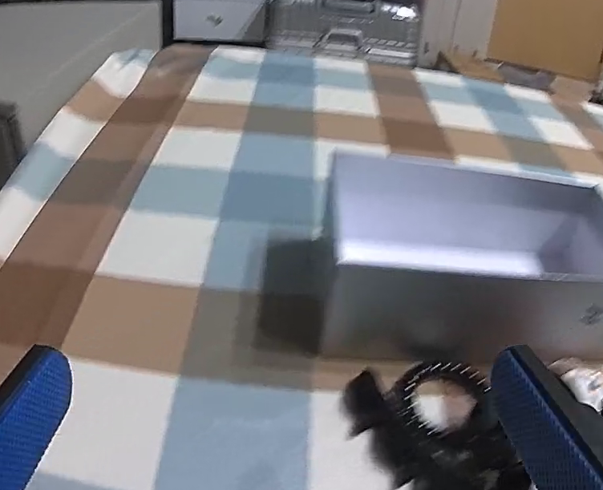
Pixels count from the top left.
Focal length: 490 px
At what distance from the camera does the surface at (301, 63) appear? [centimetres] 56.9 cm
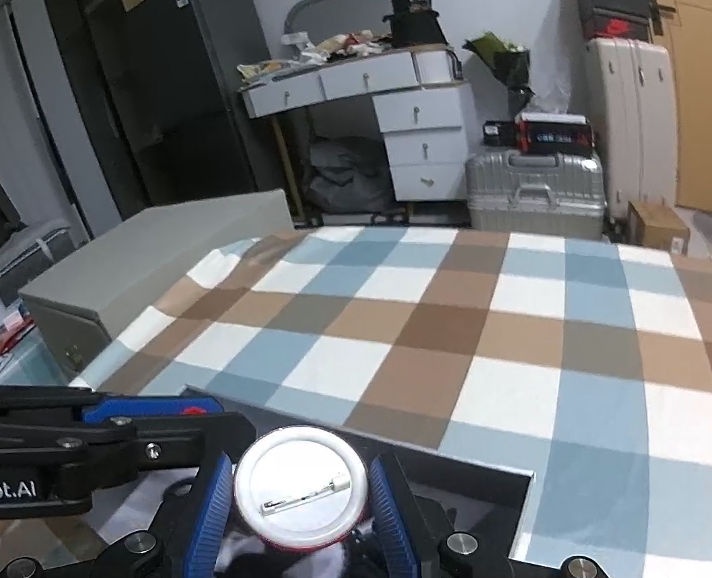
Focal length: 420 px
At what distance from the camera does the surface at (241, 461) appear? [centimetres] 11.6 cm
